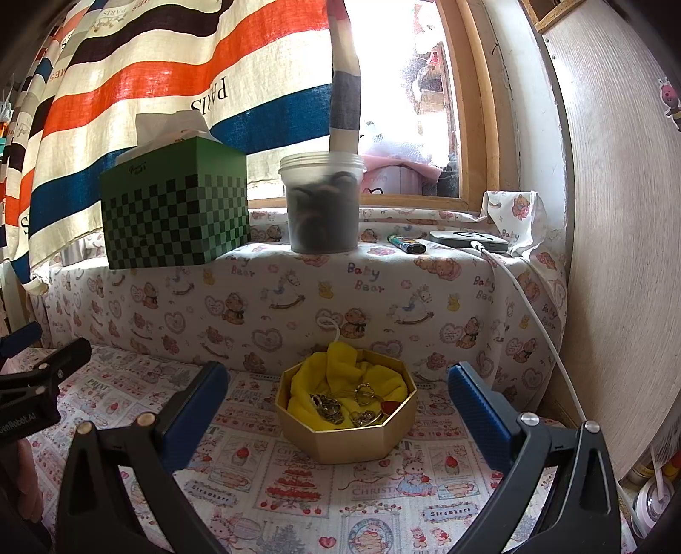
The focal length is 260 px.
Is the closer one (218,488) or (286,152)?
(218,488)

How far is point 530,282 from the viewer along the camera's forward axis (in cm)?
23.0

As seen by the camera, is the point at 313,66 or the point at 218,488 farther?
the point at 313,66

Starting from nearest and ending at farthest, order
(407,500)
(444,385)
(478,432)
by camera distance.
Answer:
(478,432) → (407,500) → (444,385)

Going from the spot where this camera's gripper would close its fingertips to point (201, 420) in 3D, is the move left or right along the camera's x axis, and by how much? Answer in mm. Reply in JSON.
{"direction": "left", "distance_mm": 50}

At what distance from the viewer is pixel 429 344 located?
0.266 meters

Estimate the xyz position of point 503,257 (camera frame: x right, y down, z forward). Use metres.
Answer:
(0.180, -0.033, 0.243)

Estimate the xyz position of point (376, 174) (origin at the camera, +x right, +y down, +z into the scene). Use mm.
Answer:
(63, -191, 407)

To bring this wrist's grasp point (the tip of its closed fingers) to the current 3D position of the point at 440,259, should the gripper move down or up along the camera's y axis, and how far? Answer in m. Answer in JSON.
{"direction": "up", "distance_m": 0.063}

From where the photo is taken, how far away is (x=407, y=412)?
187mm

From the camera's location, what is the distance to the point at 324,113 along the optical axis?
24.3 cm

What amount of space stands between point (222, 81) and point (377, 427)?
0.430 metres

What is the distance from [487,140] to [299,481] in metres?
0.498

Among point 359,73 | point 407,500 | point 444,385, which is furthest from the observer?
point 444,385

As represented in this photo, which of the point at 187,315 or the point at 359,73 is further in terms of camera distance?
the point at 187,315

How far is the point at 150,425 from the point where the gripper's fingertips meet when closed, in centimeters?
9.4

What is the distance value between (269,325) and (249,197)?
0.229 m

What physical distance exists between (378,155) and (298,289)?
0.929 ft

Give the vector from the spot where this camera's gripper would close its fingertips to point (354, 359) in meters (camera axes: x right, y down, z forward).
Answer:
(0.015, 0.038, 0.133)

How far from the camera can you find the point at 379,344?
0.273 m

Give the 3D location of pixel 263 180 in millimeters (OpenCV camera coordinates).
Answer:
(-104, -147, 326)

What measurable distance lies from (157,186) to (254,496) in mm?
294

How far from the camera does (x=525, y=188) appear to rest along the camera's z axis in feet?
0.959

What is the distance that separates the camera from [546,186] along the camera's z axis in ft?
0.804

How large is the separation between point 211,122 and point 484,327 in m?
0.455

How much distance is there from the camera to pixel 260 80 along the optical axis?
23.0 cm

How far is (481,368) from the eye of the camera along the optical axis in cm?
25.9
